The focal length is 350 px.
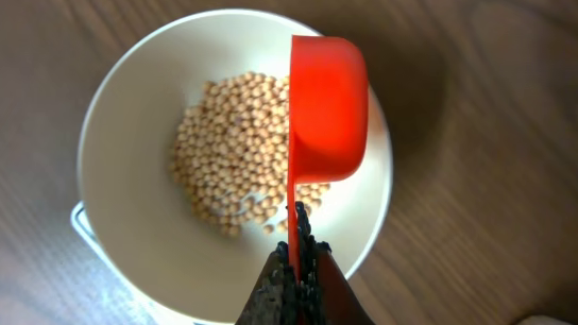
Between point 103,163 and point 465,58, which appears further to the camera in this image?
point 465,58

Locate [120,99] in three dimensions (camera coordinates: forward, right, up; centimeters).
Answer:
(19.2, -9.4, 3.6)

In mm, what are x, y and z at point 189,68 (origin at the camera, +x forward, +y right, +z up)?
(215, -62, 59)

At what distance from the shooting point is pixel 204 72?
225mm

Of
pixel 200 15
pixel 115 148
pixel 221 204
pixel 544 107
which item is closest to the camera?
pixel 200 15

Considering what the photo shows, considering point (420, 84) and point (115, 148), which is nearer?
point (115, 148)

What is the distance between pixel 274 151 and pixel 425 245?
14.8 cm

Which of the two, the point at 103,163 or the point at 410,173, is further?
the point at 410,173

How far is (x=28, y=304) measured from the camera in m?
0.302

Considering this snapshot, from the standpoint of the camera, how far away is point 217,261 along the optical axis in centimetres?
22.8

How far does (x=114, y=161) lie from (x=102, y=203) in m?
0.025

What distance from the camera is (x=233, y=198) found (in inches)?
9.45

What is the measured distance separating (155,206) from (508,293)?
277 millimetres

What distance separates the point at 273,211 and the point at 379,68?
0.141 meters

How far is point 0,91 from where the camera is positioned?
29.4cm

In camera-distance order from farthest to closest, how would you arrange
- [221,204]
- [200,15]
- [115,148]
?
[221,204], [115,148], [200,15]

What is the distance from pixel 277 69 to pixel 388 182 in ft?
0.339

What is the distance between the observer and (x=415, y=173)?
0.901 feet

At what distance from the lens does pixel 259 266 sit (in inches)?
9.03

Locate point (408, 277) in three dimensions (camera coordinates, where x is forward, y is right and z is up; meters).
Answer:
(0.280, 0.096, -0.093)

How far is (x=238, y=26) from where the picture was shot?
0.186m

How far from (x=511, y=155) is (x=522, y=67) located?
0.228 feet

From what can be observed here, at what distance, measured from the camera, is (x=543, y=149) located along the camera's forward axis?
268 millimetres
